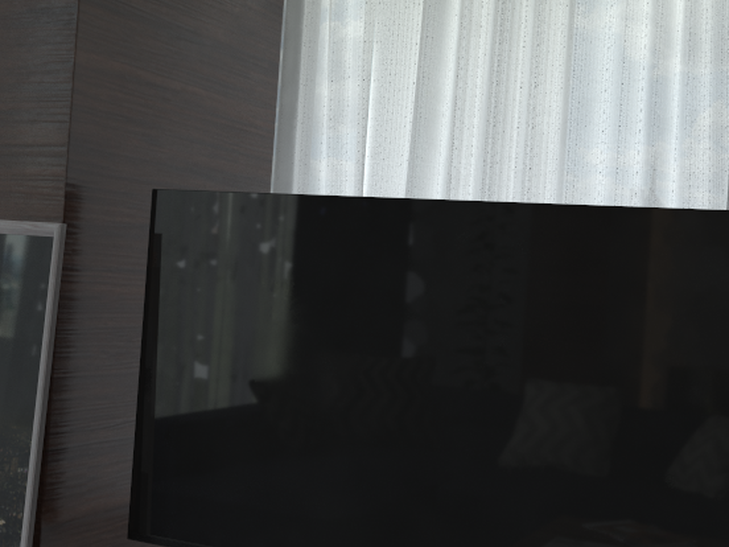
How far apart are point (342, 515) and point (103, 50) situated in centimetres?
102

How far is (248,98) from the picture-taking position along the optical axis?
283cm

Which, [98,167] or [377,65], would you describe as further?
[377,65]

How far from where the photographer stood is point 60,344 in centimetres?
225

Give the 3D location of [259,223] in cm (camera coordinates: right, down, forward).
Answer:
(-20, -9, 223)

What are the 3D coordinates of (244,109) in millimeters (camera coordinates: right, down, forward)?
(-290, -398, 2818)

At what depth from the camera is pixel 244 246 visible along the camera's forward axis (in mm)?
2240

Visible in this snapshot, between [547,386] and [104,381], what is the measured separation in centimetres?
93

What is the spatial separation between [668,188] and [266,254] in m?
1.48

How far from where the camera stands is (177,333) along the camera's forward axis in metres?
2.30

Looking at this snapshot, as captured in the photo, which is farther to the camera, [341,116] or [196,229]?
[341,116]

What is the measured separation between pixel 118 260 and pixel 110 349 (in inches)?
7.2

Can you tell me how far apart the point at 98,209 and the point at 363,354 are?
633 mm

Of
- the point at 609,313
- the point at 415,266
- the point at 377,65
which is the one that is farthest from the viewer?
the point at 377,65

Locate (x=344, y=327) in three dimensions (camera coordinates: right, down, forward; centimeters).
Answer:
(-4, 10, 215)

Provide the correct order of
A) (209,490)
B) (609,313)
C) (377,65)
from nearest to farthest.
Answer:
(609,313) < (209,490) < (377,65)

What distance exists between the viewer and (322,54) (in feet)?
12.2

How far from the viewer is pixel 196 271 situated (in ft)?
7.49

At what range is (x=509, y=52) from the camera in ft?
11.3

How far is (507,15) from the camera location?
3.42 m

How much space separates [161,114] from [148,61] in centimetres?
12

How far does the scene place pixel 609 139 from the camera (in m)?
3.35
